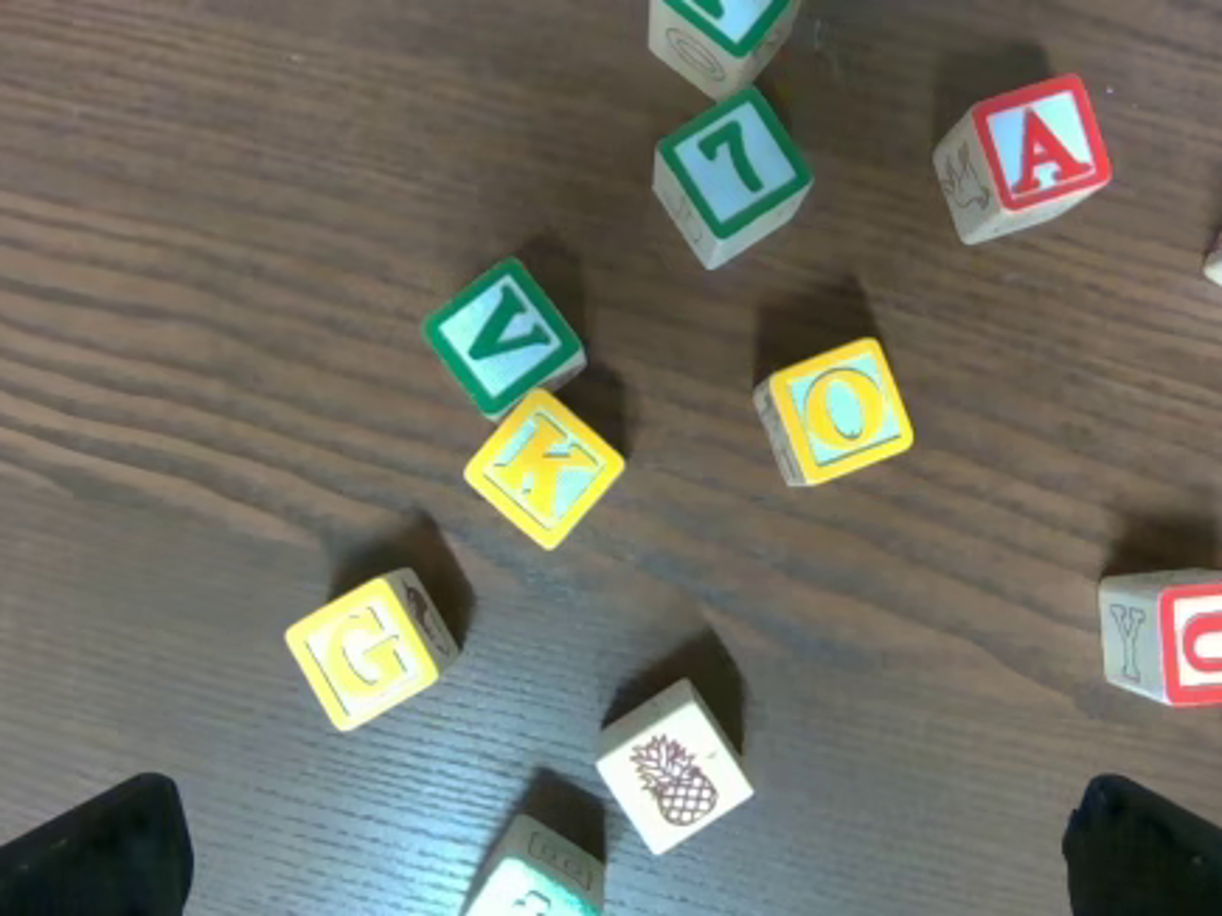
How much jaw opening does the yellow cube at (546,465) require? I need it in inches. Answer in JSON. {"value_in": 1.2}
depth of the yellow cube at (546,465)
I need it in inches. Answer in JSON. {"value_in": 9.0}
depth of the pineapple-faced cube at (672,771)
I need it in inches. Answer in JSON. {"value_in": 9.0}
